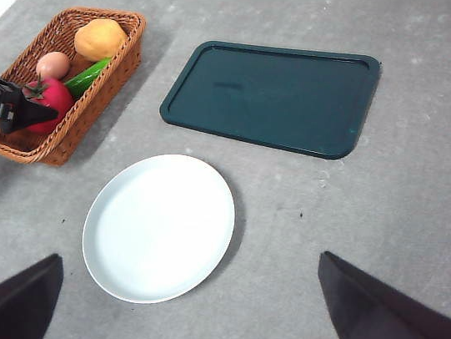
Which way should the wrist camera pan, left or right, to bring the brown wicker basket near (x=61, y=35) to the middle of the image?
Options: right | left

left

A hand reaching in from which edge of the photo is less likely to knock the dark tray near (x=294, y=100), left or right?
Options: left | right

left

